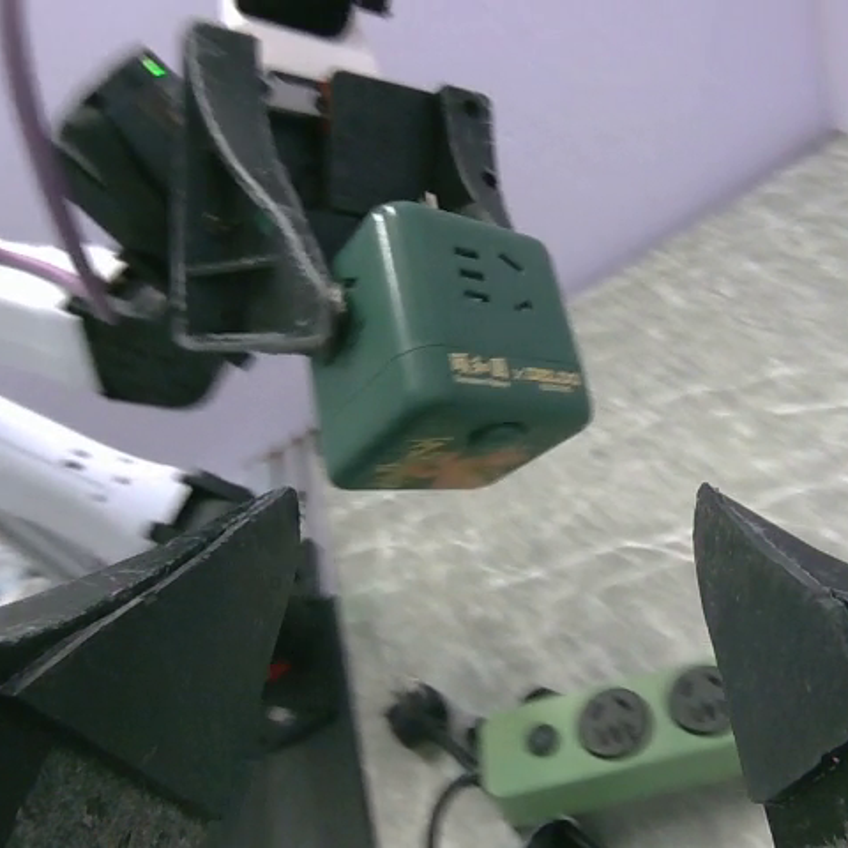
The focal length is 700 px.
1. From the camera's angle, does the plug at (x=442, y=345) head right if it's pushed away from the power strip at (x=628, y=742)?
no
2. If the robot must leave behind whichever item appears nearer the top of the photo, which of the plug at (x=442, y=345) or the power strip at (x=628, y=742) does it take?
the power strip
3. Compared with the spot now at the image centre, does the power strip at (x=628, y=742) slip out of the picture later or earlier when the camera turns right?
later
